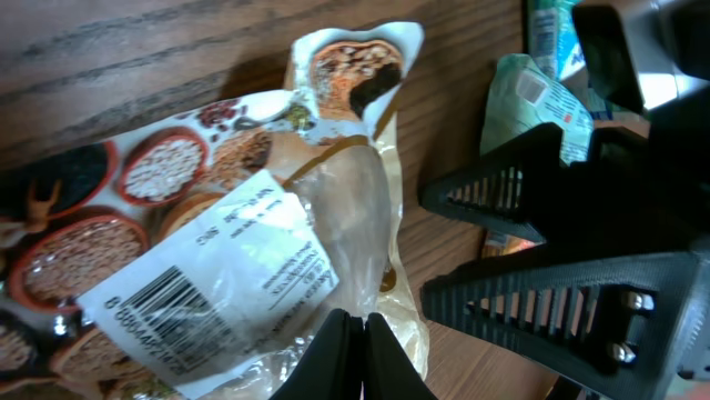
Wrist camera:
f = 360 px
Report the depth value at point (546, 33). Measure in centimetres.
Depth: 24.2 cm.
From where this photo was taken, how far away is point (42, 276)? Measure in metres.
It's roughly 0.098 m from the lens.
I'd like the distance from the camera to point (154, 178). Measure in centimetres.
Roughly 11.0 cm from the viewpoint.
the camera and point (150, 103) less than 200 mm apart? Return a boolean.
true
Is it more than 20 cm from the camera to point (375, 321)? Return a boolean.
false
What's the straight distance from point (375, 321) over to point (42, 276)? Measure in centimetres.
Approximately 9.2 cm.
